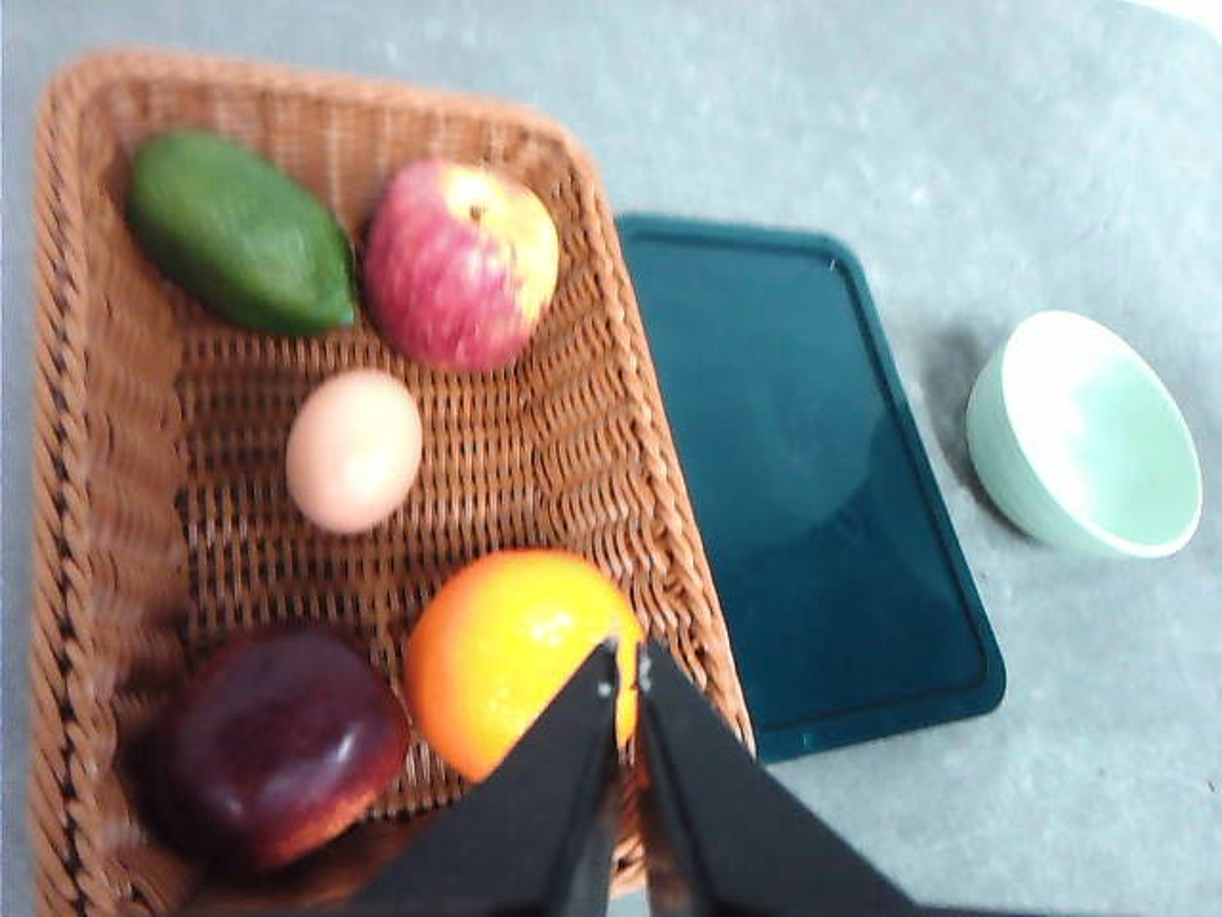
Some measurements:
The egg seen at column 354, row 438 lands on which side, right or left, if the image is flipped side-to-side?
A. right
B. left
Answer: A
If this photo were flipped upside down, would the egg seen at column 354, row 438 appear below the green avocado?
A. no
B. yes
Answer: A
